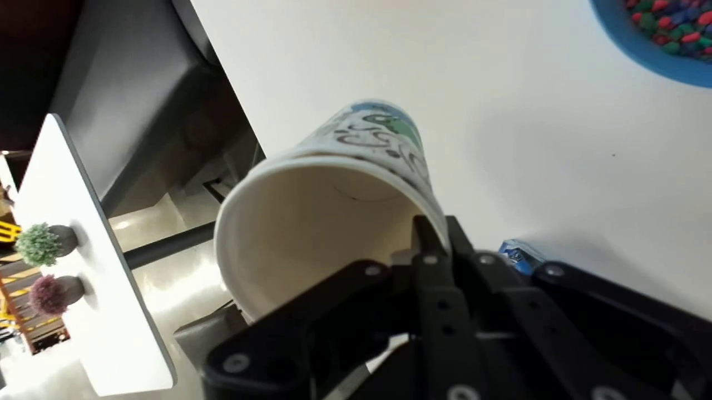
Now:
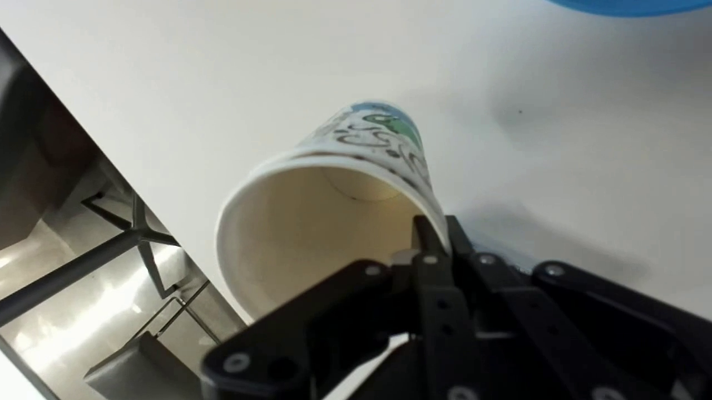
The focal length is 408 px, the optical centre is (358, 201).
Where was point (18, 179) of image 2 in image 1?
[162, 156]
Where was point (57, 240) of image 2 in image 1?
[175, 212]
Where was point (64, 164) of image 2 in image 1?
[197, 149]
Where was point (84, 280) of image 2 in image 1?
[188, 252]
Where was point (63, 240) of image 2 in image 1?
[180, 214]
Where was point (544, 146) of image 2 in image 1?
[628, 187]
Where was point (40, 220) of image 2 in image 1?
[166, 193]
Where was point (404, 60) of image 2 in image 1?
[515, 100]
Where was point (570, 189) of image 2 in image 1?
[647, 228]
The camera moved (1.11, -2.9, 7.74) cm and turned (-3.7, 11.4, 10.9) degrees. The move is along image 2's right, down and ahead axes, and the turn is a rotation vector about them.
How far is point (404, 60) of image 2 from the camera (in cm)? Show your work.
Match in image 1: (515, 100)
Lens distortion: small
With the camera's turn undone = (515, 100) rotated by (3.7, -11.4, -10.9) degrees = (407, 58)
Disparity in x = 407 − 404 = 3 px, too small to triangulate
Depth ≈ 28.6 cm
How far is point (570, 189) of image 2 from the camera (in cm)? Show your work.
Match in image 1: (647, 228)
Lens distortion: small
With the camera's turn undone = (647, 228) rotated by (3.7, -11.4, -10.9) degrees = (537, 158)
Disparity in x = 537 − 570 = -33 px
Pixels from centre = 537 − 358 = 179 px
Depth = (focal length × move right − pixels from centre × move ahead) / disparity = (408 × 1.11 − 179 × 7.74) / (-33) = (452.88 − 1385.46) / (-33) = -932.58 / (-33) = 28.3 cm
